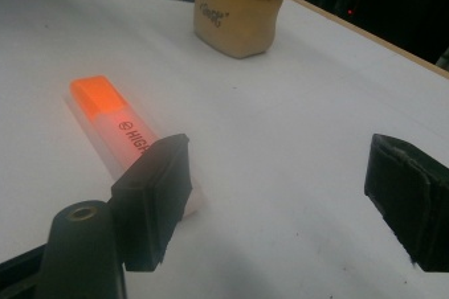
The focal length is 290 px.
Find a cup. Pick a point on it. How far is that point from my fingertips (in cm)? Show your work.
Where the fingertips would meet: pixel (278, 162), depth: about 11.2 cm
Cup: pixel (239, 20), depth: about 25.4 cm
Ahead = object depth - fingertip depth = 25.4 - 11.2 = 14.2 cm
Right of the fingertips: about -2.3 cm
Down from the fingertips: about -11.7 cm
Distance = sqrt(ahead^2 + right^2 + down^2) = sqrt(14.2^2 + (-2.3)^2 + (-11.7)^2) = 18.5 cm
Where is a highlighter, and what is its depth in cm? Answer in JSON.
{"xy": [111, 123], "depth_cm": 16.0}
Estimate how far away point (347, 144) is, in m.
0.216
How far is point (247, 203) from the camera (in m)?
0.157
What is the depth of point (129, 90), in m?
0.208
